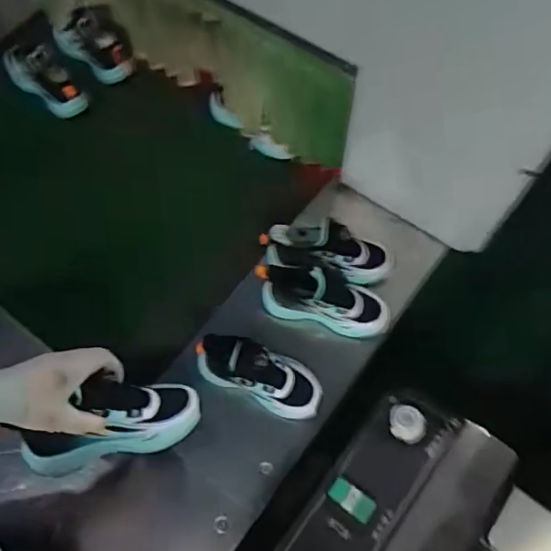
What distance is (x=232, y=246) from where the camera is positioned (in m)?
1.032

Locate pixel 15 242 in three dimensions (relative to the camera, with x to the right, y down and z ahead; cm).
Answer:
(-51.5, -6.5, 104.1)

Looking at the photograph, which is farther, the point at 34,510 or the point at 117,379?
the point at 34,510

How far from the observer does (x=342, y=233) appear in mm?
764

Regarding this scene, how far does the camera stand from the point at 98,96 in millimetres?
1015

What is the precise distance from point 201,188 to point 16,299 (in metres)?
0.472

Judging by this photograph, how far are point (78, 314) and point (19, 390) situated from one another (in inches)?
23.56

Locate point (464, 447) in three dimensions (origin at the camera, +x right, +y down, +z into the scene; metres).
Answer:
(0.210, 0.191, 0.581)

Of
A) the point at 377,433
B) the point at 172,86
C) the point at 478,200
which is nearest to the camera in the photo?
the point at 377,433

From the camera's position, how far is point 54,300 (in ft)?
3.610

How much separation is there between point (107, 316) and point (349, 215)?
563 millimetres

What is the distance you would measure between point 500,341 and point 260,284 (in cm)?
58.7

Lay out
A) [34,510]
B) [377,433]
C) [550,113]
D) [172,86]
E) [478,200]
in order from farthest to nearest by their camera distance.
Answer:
[172,86] → [478,200] → [34,510] → [550,113] → [377,433]

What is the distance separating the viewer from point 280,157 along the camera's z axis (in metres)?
0.946

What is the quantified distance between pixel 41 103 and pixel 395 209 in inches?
28.80

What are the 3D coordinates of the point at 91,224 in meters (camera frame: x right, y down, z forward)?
(-0.359, -0.100, 1.026)

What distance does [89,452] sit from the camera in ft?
2.077

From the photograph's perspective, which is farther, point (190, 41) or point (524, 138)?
point (190, 41)

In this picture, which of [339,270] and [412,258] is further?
[412,258]

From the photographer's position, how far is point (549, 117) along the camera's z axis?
2.361 feet

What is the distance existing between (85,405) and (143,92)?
25.92 inches

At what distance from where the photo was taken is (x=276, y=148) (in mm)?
936

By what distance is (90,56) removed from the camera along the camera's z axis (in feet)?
3.429
